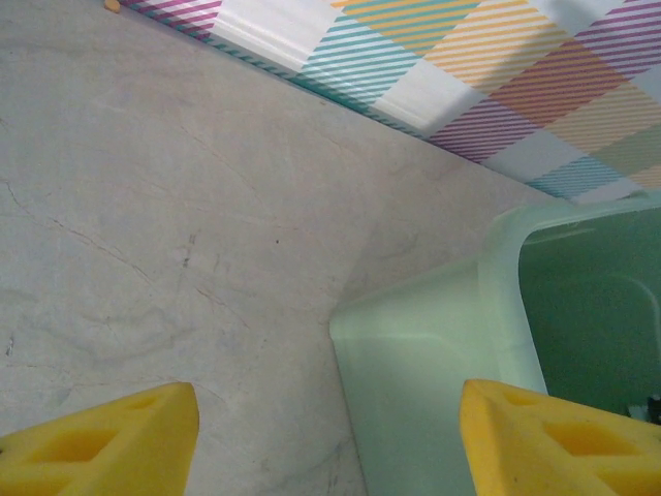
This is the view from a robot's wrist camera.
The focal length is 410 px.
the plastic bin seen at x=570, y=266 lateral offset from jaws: right: 23 cm
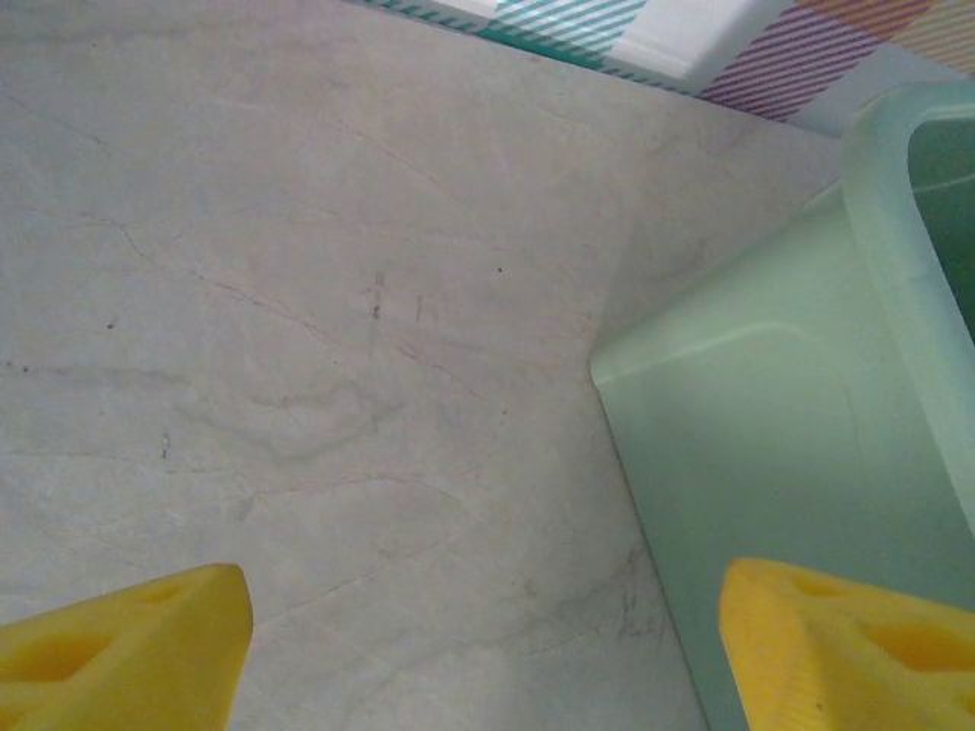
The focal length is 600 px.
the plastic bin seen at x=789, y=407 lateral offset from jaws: right: 11 cm
